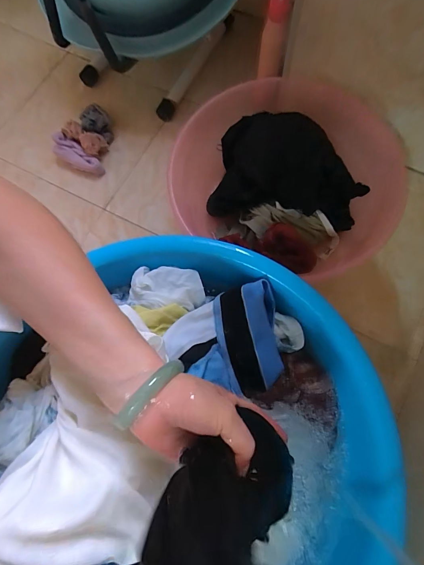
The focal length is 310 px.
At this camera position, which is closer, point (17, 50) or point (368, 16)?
point (368, 16)

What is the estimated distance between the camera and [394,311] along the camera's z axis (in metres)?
0.513

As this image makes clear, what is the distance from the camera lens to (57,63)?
72.3 centimetres

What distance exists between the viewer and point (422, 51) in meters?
0.441

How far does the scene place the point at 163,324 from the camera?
0.387 metres

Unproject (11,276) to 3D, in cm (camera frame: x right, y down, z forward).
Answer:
(-15.8, -0.5, 25.2)

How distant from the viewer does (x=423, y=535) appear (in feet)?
1.026

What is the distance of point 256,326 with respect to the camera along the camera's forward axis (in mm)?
376

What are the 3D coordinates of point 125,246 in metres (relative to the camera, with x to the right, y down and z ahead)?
(-0.109, -0.046, 0.399)

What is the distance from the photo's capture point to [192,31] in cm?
49.5

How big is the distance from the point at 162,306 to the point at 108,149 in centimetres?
43.3

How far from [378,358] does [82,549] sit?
45.6 cm

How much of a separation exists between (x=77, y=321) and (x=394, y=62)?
22.62 inches

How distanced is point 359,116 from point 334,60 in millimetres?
102

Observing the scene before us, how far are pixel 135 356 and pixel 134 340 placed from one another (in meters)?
0.014

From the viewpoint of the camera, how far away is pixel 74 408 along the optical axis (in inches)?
12.59

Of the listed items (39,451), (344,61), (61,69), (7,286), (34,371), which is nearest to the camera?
(7,286)

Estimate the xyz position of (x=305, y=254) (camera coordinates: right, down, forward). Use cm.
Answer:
(14.2, -4.2, 46.4)

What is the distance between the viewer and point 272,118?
53.1cm

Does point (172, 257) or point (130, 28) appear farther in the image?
point (130, 28)

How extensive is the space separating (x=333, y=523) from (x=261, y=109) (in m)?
0.608

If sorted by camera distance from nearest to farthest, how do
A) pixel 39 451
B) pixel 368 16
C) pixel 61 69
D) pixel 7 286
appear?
1. pixel 7 286
2. pixel 39 451
3. pixel 368 16
4. pixel 61 69

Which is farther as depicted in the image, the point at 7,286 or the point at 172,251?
the point at 172,251
